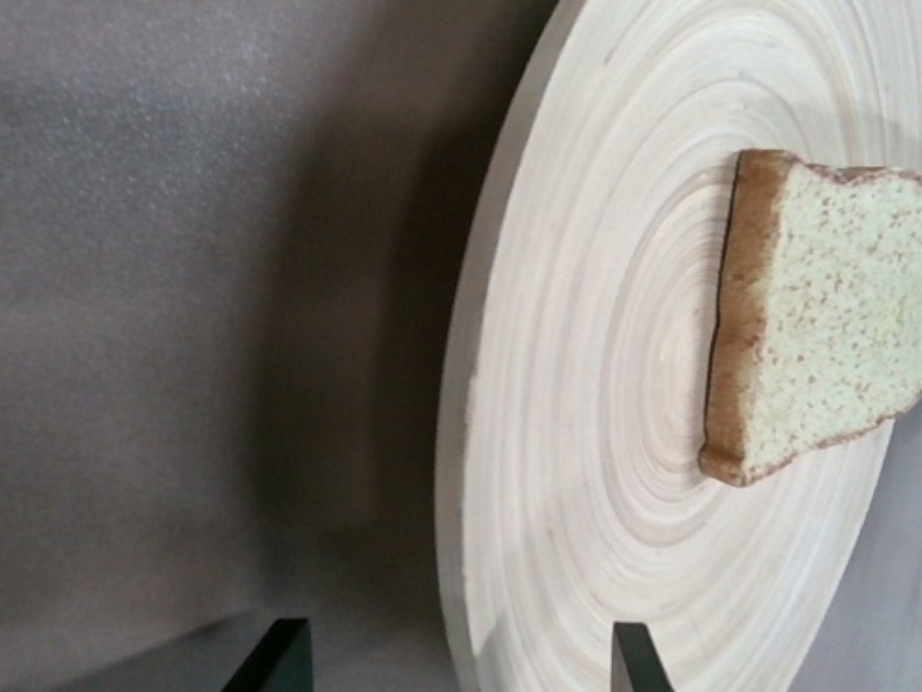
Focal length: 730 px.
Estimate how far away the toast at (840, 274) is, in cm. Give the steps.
Real size ~ 11.0 cm
Endpoints: (813, 448), (857, 168)
Size in pixels = sqrt((857 - 813)**2 + (448 - 168)**2) = 283 px
Distance = focal length * real size / size in pixels = 730 * 11.0 / 283 = 28.4 cm
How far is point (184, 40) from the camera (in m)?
0.120
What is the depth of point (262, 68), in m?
0.131
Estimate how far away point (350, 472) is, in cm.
16.6
